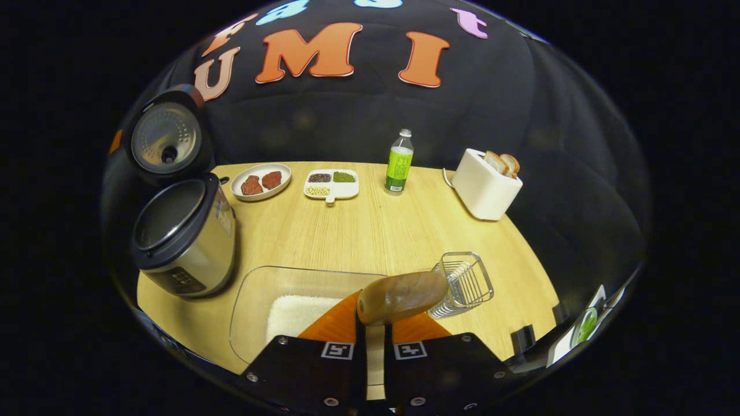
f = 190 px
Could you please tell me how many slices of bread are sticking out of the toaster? Two slices.
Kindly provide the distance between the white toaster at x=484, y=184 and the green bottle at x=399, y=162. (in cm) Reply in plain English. Around 24.3 cm, point to point.
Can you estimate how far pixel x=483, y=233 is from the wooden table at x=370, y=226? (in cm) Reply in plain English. The distance is about 30.8 cm.
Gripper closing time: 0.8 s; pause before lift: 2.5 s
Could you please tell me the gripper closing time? 0.8 s
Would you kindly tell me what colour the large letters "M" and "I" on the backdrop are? The large letters "M" and "I" are orange.
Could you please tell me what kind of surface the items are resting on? They are resting on a light wooden table.
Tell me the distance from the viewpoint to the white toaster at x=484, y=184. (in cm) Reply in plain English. Close to 43.3 cm.
